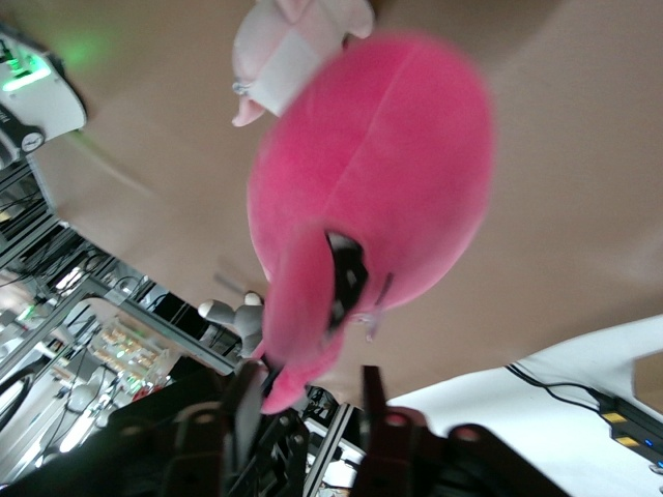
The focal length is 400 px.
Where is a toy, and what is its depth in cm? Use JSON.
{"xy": [369, 183], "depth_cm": 18.8}
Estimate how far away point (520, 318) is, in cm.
68.4
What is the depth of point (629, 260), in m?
0.506
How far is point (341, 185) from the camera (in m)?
0.189
